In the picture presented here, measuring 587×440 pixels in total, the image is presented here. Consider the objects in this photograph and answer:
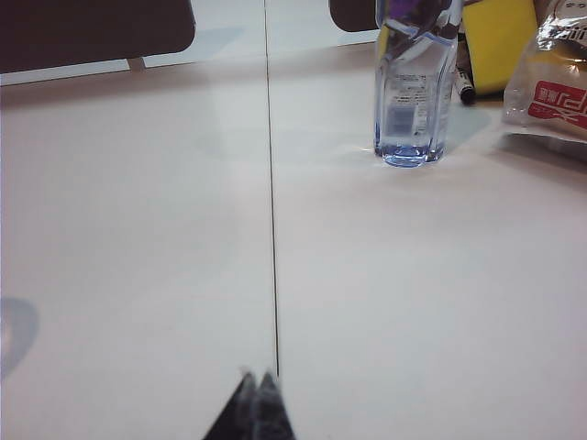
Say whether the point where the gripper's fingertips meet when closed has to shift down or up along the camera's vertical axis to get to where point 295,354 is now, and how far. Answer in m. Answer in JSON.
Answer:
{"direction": "down", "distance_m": 0.039}

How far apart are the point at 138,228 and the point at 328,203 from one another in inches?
6.10

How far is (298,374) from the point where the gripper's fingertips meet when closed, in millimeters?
137

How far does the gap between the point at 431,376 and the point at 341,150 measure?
0.792 feet

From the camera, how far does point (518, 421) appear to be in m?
0.20

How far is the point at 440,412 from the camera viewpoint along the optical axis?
0.20 metres

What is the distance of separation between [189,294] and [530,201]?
26.1 cm

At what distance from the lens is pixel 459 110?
449 mm

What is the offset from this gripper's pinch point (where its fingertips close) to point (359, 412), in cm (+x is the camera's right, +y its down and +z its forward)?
(3.8, 5.8, 10.9)

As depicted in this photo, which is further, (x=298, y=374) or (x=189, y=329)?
(x=189, y=329)

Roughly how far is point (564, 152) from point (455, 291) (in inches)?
7.83

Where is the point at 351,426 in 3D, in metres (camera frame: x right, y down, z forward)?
(0.025, 0.100, 0.201)

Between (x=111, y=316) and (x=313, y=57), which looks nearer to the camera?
(x=111, y=316)

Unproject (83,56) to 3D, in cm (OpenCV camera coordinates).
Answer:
(-31.9, -24.1, 62.2)

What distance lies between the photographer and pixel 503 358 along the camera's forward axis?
220mm

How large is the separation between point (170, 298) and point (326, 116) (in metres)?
0.28

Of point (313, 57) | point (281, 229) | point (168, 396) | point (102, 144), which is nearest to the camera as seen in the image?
point (168, 396)

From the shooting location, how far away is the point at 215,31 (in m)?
0.80

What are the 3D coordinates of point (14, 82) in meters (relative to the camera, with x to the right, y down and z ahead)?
(-0.451, -0.217, 0.661)

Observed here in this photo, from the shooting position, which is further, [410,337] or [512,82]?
[512,82]

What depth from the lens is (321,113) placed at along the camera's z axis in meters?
0.47

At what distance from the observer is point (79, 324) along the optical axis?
0.27 metres

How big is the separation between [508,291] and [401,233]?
0.08 metres

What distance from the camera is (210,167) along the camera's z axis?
1.320 feet

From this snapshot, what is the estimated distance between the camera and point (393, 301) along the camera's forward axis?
0.844 feet

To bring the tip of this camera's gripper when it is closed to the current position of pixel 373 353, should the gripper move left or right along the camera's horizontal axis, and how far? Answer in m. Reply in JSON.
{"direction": "right", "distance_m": 0.050}

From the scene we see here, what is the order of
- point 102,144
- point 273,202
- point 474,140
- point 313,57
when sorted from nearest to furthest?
point 273,202, point 474,140, point 102,144, point 313,57
